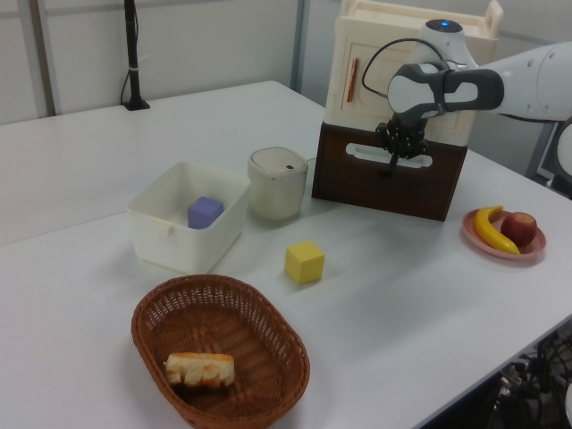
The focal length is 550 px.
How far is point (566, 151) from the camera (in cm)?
66.1
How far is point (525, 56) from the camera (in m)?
0.791
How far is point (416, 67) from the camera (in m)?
0.960
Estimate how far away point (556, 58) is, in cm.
73.9
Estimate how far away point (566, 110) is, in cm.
74.1
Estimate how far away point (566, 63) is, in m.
0.721
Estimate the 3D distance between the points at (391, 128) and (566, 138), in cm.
56.0
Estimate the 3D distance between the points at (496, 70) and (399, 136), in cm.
40.6
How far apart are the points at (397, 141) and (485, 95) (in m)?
0.399
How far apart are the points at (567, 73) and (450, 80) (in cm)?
19.0
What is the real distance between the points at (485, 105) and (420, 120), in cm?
31.4
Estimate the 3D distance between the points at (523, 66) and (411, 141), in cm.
42.6
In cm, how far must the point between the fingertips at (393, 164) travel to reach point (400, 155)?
4.5
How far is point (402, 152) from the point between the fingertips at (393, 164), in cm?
5.6
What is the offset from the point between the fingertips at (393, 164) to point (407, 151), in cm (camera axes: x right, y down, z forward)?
2.1, -2.4, -4.6
